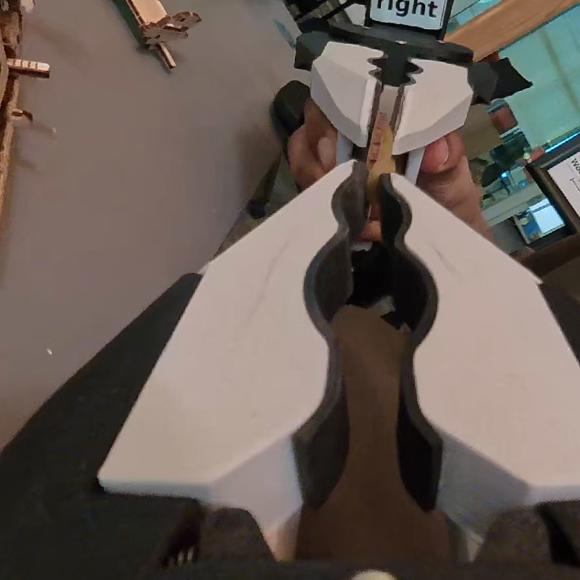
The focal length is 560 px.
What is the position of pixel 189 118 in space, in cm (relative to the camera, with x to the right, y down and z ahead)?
(-4.8, -8.9, 28.7)

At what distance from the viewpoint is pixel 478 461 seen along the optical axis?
0.219ft

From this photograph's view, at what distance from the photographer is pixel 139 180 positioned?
0.23 m

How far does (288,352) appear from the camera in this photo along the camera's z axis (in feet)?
0.28

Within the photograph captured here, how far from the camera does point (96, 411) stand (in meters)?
0.08

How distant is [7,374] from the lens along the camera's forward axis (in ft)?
0.49

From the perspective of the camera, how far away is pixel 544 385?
0.242 ft

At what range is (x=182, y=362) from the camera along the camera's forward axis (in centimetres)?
8.5

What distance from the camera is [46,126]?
7.80 inches
